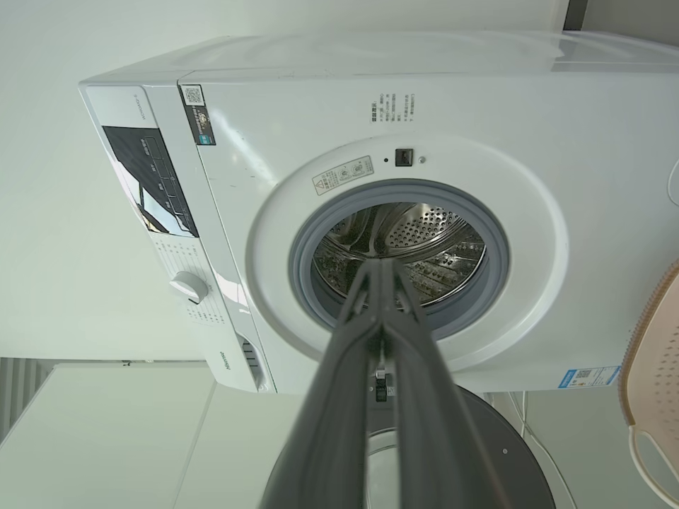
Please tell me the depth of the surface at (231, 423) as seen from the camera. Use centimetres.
approx. 139.5 centimetres
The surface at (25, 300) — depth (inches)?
approx. 58.6 inches
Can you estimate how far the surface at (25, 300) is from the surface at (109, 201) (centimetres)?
approx. 70.9 centimetres
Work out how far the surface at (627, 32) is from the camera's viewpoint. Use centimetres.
approx. 62.2 centimetres
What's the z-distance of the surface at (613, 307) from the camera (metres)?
approx. 0.532 metres
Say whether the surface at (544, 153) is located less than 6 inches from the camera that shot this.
no
